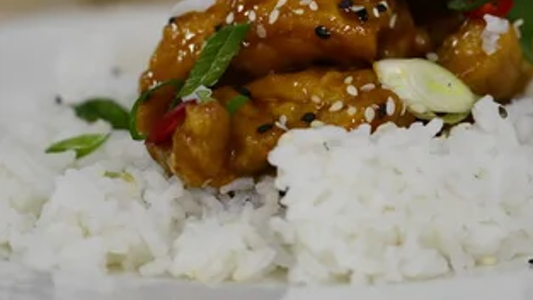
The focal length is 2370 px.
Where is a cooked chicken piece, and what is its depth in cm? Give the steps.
Location: (288, 29)
Edges: (162, 36), (411, 19)
Size in pixels = √((411 - 162)² + (36 - 19)²) = 250 px
Physical size ≈ 6.8 cm
Distance from the camera = focal length · physical size / size in pixels = 2370 · 6.8 / 250 = 64.5 cm
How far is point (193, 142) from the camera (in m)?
0.621
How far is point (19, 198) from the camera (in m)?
0.635
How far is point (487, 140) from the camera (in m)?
0.632
